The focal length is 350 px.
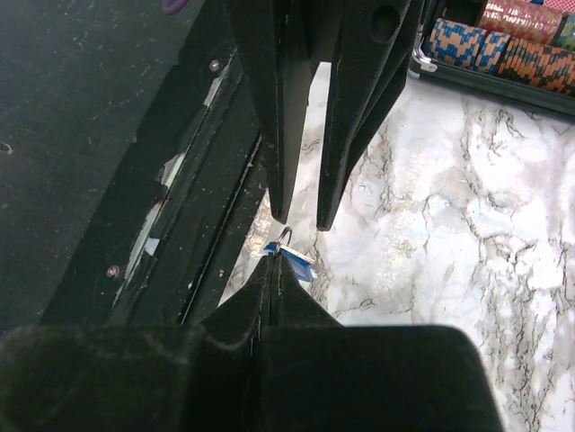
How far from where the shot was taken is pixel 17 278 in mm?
335

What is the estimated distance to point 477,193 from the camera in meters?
0.33

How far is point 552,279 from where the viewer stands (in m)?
0.30

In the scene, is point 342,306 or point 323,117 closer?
point 342,306

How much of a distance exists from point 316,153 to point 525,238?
20.6 centimetres

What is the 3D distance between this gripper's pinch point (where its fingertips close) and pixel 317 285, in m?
0.17

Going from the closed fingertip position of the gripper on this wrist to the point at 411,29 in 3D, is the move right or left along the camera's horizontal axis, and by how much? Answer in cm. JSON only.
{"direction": "right", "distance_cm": 5.0}

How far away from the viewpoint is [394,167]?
1.120 feet

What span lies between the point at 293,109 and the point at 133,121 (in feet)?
0.98

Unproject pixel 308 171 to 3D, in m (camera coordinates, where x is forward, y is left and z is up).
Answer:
(0.347, -0.018, 0.046)

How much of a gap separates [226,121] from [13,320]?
27.8 centimetres

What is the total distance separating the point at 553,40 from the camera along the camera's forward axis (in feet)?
1.07

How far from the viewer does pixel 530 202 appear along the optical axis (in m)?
0.32

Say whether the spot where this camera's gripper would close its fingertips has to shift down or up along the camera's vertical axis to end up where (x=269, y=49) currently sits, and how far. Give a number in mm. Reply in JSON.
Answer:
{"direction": "up", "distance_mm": 73}

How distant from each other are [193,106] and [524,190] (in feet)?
1.11

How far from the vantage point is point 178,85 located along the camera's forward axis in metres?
0.38

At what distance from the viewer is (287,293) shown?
10.2cm

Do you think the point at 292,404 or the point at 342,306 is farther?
the point at 342,306

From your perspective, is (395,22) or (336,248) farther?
(336,248)

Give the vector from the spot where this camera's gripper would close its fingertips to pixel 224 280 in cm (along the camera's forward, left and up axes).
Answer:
(17.6, 5.5, -3.8)

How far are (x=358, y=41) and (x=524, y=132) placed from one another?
32.0cm

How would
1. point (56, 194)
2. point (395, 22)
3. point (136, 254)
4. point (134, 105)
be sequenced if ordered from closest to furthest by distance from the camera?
point (395, 22)
point (136, 254)
point (56, 194)
point (134, 105)

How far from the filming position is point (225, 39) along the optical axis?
39.6 centimetres

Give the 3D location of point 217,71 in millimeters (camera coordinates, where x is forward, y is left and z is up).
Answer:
(384, 79, 160)

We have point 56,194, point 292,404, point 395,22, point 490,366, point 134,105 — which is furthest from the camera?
point 134,105

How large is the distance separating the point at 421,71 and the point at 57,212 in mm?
389

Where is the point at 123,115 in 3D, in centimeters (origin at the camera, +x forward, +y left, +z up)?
(37.8, 18.0, 11.0)
